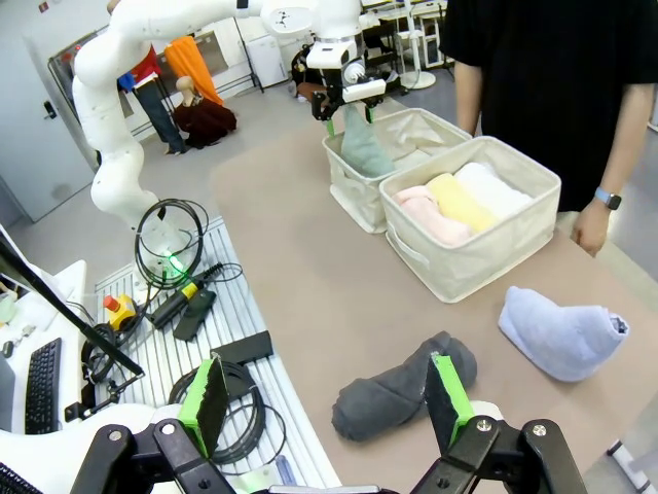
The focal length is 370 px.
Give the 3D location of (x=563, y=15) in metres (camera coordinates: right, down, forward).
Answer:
(0.428, -0.437, 0.482)

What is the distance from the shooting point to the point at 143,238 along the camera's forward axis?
0.928m

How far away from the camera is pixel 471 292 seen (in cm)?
61.5

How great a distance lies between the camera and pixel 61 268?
261.4 centimetres

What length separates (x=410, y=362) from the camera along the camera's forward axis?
0.488 meters

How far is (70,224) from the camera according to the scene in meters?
3.098

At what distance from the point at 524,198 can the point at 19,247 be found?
4.666 metres

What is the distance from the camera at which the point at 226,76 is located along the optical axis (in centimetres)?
401.1

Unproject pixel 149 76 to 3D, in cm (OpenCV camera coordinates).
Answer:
(-170.6, -168.2, 295.6)

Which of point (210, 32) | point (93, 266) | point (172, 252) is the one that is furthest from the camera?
point (210, 32)

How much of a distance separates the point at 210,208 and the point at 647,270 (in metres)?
2.794

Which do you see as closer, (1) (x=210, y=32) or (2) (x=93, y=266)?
(2) (x=93, y=266)

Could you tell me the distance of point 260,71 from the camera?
393.3 centimetres

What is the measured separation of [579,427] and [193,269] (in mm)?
985

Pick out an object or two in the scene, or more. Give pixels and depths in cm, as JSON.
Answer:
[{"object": "stand", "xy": [196, 310], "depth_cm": 91.6}, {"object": "grey roll", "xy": [407, 386], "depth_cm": 46.3}]

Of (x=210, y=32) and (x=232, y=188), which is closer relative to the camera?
(x=232, y=188)

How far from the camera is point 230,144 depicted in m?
3.249

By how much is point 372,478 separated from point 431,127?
2.543ft
